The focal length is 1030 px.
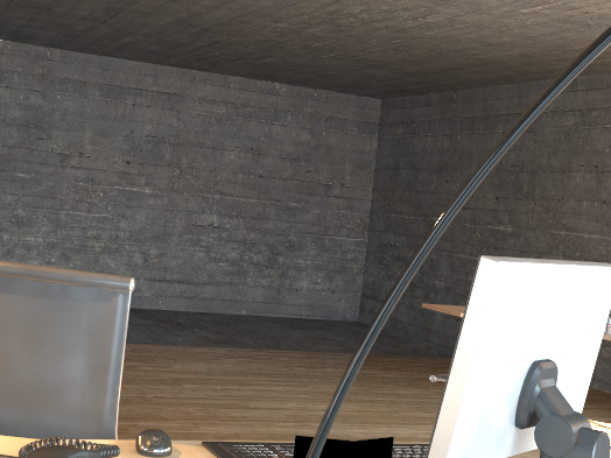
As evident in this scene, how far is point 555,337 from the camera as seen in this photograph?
5.35 ft

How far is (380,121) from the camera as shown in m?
11.9

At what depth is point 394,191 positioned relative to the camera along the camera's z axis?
1143 centimetres

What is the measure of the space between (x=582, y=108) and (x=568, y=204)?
2.64 ft

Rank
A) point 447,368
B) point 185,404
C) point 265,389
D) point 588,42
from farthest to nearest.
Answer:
1. point 447,368
2. point 588,42
3. point 265,389
4. point 185,404

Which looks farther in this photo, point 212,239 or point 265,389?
point 212,239

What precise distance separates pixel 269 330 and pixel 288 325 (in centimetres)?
60

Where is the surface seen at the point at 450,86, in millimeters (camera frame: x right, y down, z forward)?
(1443, -1416, 10184)

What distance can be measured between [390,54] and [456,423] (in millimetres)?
7317

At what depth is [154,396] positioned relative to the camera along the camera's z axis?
594cm

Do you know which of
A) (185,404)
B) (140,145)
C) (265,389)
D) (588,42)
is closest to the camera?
(185,404)

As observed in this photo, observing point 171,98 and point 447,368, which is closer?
point 447,368

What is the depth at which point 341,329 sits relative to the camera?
36.2 ft

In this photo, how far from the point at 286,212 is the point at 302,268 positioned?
2.19 ft

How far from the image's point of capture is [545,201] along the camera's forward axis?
891 centimetres

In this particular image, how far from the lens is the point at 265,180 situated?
11.4 m

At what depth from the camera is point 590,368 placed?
70.4 inches

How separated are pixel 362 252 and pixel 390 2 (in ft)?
18.8

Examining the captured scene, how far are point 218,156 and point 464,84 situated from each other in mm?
2864

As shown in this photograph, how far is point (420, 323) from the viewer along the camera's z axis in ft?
35.0

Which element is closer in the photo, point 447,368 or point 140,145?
point 447,368

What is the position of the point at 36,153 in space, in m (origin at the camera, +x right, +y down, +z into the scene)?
(-2.73, -0.77, 10.42)

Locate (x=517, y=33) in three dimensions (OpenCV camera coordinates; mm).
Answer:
(1457, -1350, 7037)
